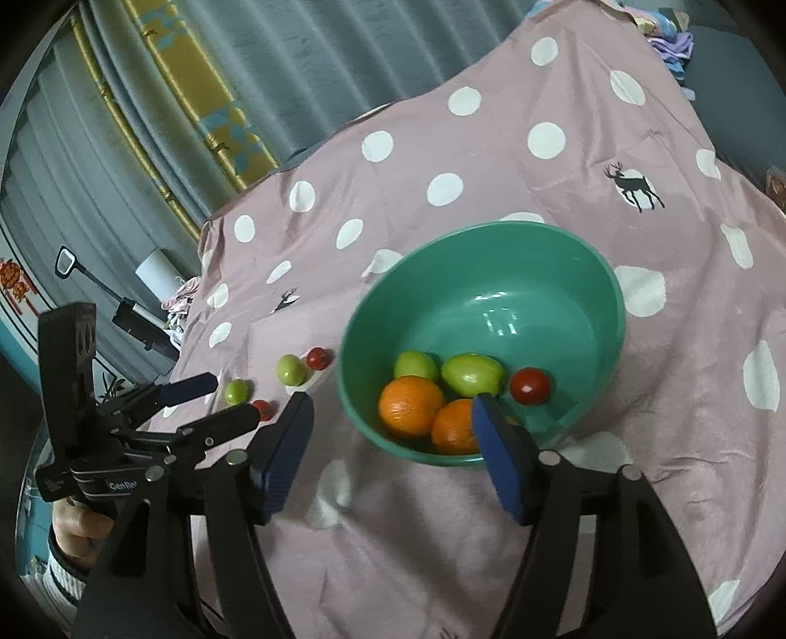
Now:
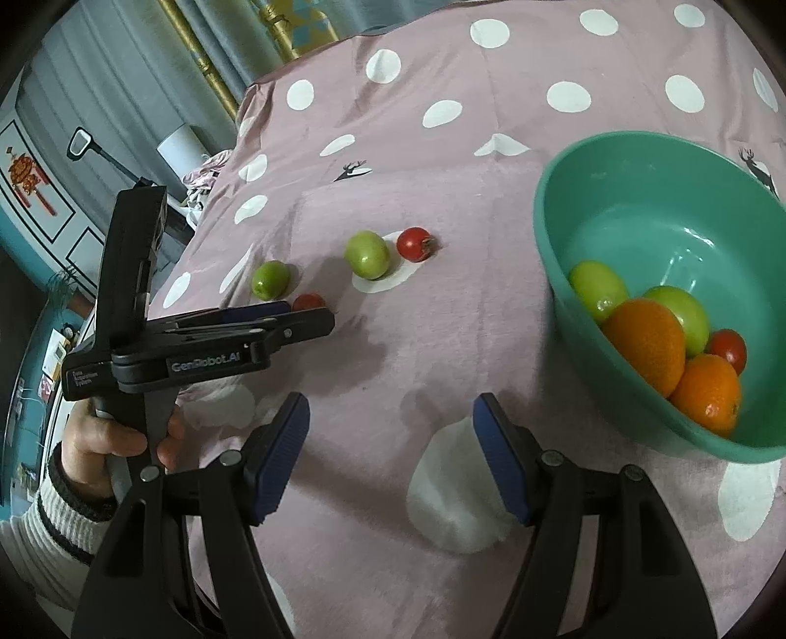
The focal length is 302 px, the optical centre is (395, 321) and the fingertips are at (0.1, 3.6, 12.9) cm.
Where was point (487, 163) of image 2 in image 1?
[361, 286]
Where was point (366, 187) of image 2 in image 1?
[290, 317]
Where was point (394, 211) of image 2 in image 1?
[306, 334]
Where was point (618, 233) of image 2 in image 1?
[444, 317]
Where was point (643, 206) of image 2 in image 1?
[464, 288]
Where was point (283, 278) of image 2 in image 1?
[244, 391]
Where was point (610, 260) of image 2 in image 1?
[430, 343]
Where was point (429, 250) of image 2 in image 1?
[325, 361]
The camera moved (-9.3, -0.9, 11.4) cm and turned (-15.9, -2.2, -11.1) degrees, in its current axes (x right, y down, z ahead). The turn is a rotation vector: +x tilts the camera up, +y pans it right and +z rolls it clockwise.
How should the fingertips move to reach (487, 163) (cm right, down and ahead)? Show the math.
Same point in image 1: (361, 286)
Lens distortion: too large to triangulate
Estimated depth ≈ 23.4 cm
Right of the camera ≈ 8.2 cm
Down from the camera ≈ -14.0 cm
From the fingertips = (right, down, depth) - fingertips = (8.2, -14.0, 23.4) - (0.1, 3.6, 12.9) = (8.1, -17.6, 10.5) cm
Would the fingertips close on that exact spot? no
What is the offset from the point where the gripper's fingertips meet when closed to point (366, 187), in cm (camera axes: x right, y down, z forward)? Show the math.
Same point in image 1: (290, 317)
Lens distortion: too large to triangulate
Estimated depth ≈ 29.3 cm
Right of the camera ≈ -3.0 cm
Down from the camera ≈ -14.1 cm
From the fingertips = (right, down, depth) - fingertips = (-3.0, -14.1, 29.3) - (0.1, 3.6, 12.9) = (-3.1, -17.7, 16.4) cm
Would the fingertips close on that exact spot? no
